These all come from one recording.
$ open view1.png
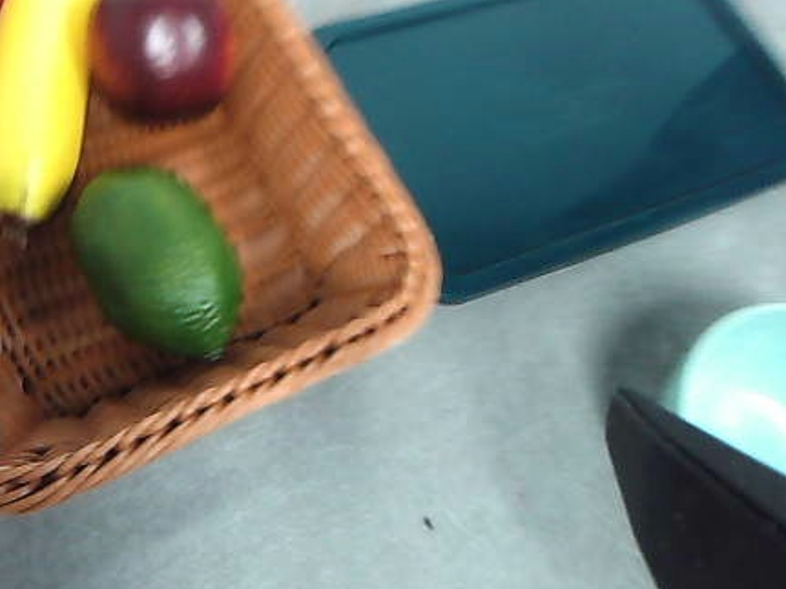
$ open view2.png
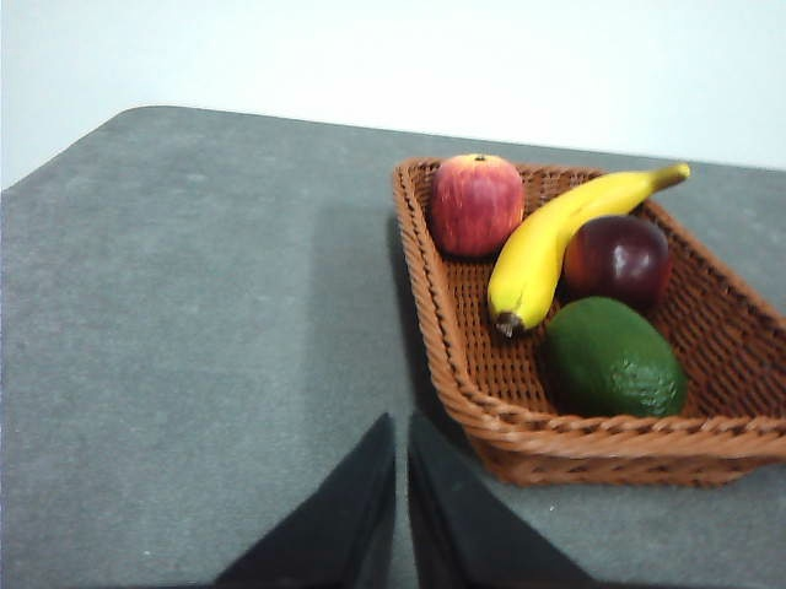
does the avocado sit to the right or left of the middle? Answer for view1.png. left
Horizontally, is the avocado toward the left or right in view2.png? right
